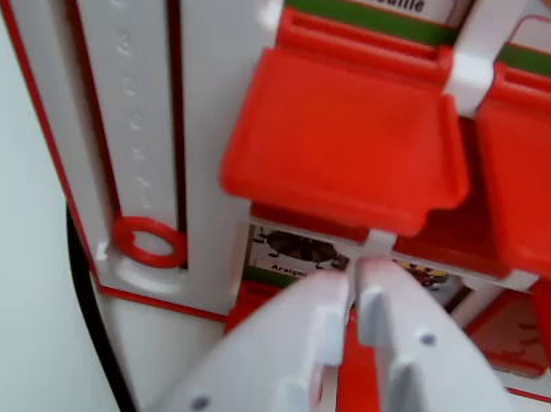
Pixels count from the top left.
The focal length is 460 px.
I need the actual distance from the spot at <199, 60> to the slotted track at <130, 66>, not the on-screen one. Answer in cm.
Around 1.5 cm.
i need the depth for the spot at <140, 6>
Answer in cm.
7.1 cm, roughly.
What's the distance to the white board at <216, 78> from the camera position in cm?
Looks like 7.4 cm.
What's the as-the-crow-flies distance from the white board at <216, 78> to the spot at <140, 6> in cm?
About 1.4 cm, straight-line.
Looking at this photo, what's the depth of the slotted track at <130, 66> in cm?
It's 8.0 cm away.
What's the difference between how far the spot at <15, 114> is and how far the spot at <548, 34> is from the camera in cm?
Estimated 8.5 cm.
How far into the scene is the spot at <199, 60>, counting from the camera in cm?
Somewhere near 7.2 cm.
